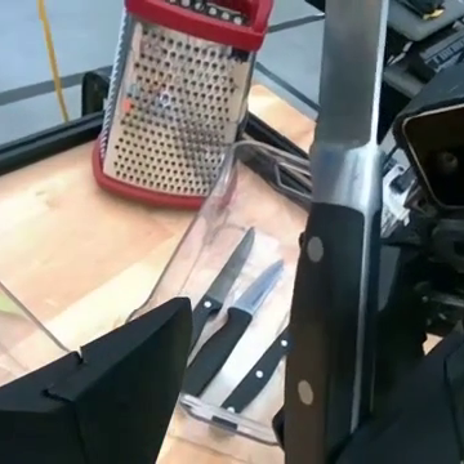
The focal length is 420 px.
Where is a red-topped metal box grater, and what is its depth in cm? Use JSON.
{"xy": [190, 40], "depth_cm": 33.4}
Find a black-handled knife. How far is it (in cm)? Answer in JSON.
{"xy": [248, 391], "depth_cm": 34.7}
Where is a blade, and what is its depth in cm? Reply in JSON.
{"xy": [250, 300], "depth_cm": 40.5}
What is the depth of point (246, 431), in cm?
32.9
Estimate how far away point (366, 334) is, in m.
0.106
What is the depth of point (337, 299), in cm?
10.0
